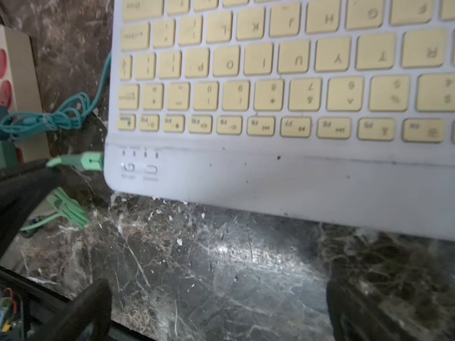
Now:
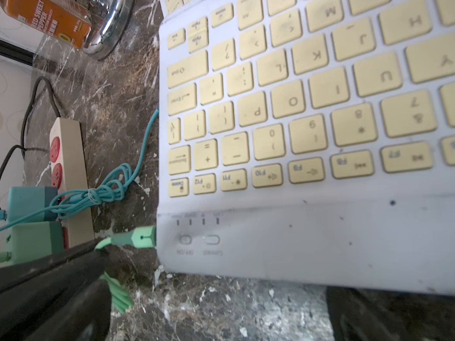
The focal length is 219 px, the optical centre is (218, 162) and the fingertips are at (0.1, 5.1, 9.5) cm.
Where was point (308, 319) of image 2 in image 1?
[225, 233]
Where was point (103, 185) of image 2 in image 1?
[59, 111]
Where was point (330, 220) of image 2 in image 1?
[237, 165]
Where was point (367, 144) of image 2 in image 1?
[274, 112]
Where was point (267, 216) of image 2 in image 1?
[195, 156]
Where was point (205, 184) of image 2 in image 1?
[150, 123]
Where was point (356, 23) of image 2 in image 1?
[290, 5]
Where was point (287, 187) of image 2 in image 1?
[213, 136]
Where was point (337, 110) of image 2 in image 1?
[261, 80]
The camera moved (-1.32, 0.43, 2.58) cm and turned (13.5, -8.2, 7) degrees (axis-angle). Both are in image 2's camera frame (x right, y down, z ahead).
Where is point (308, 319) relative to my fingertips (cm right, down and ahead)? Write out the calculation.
In image 1: (225, 233)
Lens distortion: small
With the camera's turn undone = (225, 233) rotated by (-13.5, 8.2, -7) degrees = (273, 294)
Disparity in x = 273 - 308 = -35 px
Pixels from centre = 273 - 218 = 55 px
Depth = (focal length · move right - pixels from centre · move ahead) / disparity = (219 · (-1.32) - 55 · 2.58) / (-35) = (-289.08 - 141.9) / (-35) = -430.98 / (-35) = 12.3 cm
Right of the camera ≈ 5.1 cm
Down from the camera ≈ 8.2 cm
Offset = (right, down, depth) - fingertips = (5.1, 8.2, 12.3) - (0.1, 5.1, 9.5) = (5.0, 3.1, 2.8) cm
Would the fingertips close on that exact spot? no
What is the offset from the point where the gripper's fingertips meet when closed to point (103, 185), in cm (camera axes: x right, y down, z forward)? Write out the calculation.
In image 1: (59, 111)
Lens distortion: small
With the camera's turn undone = (59, 111) rotated by (-13.5, 8.2, -7) degrees = (103, 181)
Disparity in y = 181 - 185 = -4 px, too small to triangulate
Depth ≈ 24.1 cm
Right of the camera ≈ -12.7 cm
Down from the camera ≈ 2.3 cm
Offset = (right, down, depth) - fingertips = (-12.7, 2.3, 24.1) - (0.1, 5.1, 9.5) = (-12.8, -2.8, 14.6) cm
Would the fingertips close on that exact spot? no
